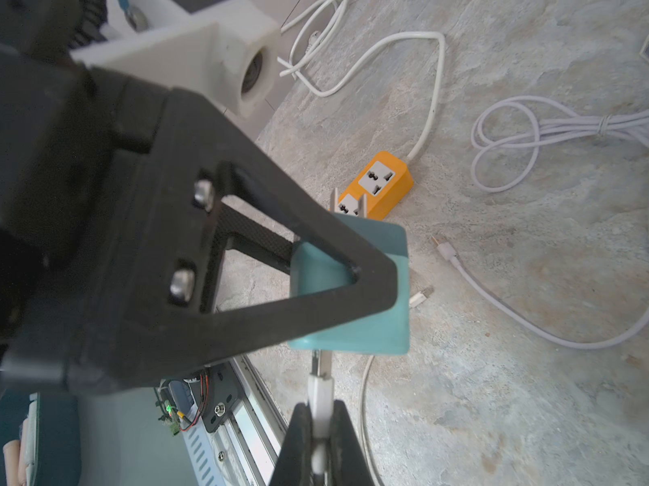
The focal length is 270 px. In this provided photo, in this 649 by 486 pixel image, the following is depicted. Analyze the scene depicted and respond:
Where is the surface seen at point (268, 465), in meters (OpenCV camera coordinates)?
(-0.064, 0.238, 0.298)

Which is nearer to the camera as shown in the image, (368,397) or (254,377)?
(368,397)

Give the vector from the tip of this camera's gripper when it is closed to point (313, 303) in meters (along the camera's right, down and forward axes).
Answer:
(-0.002, -0.038, -0.011)

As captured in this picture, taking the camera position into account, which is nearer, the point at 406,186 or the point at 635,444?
the point at 635,444

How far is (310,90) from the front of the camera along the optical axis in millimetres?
501

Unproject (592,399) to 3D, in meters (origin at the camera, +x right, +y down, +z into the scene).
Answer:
(0.195, 0.106, 0.197)

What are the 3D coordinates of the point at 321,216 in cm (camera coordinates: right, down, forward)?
(-0.1, -0.8, 9.1)

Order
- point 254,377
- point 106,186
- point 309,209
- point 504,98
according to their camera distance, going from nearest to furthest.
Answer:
point 106,186, point 309,209, point 504,98, point 254,377

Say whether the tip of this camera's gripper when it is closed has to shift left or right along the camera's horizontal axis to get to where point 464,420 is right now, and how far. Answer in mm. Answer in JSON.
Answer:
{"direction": "right", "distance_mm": 121}

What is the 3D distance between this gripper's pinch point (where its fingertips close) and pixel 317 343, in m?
0.022

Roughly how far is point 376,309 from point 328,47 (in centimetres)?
56.6

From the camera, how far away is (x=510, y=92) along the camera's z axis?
12.38 inches

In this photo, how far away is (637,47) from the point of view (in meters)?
0.266

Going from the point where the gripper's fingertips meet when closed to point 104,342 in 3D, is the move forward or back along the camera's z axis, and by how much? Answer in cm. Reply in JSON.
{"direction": "back", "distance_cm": 3.9}

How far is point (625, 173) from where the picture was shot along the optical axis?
0.778ft

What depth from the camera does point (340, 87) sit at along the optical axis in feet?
1.530

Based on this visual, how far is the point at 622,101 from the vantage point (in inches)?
10.13

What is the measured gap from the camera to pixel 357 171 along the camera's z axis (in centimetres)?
38.8

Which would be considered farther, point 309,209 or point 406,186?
point 406,186

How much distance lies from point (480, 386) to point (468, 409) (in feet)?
0.071

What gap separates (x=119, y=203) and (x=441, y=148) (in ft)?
1.125

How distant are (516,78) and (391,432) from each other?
0.374m

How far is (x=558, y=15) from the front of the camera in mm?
317

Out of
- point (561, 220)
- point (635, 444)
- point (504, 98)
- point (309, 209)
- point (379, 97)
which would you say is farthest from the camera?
point (379, 97)

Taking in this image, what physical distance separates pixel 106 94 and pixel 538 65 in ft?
1.309

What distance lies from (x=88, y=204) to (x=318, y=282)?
6.7cm

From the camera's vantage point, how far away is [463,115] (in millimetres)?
334
